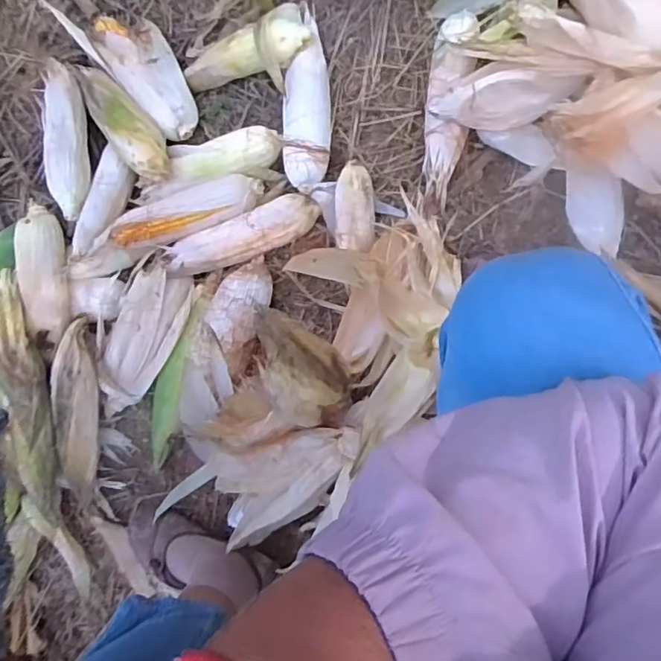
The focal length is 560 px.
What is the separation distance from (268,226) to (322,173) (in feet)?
0.365

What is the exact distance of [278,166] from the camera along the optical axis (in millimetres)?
829

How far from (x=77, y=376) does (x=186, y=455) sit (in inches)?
7.84

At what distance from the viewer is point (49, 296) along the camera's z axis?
80.9cm

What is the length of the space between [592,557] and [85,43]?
97.9cm

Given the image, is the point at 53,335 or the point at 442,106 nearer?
the point at 442,106

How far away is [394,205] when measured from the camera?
2.678 ft

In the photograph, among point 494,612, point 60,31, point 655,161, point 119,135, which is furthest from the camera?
point 60,31

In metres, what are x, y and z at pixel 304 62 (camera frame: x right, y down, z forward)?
(-0.036, -0.375, 0.782)

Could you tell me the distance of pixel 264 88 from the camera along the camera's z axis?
2.711 feet

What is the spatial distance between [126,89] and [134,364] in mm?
414

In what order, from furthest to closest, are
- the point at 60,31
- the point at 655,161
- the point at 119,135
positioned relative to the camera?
the point at 60,31, the point at 119,135, the point at 655,161

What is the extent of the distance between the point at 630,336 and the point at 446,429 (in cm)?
13.7

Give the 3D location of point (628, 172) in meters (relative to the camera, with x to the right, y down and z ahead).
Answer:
(0.373, -0.198, 0.699)

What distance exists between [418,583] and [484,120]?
695 millimetres

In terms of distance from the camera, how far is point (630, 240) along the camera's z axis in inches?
29.25

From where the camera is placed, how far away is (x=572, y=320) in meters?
0.292

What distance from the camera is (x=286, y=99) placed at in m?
0.792

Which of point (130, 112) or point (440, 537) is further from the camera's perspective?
point (130, 112)

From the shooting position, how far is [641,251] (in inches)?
29.14

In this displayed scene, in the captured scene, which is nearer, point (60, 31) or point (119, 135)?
point (119, 135)

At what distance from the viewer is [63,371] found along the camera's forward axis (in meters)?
0.799

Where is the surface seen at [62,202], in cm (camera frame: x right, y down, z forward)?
(-38.0, -18.1, 79.4)
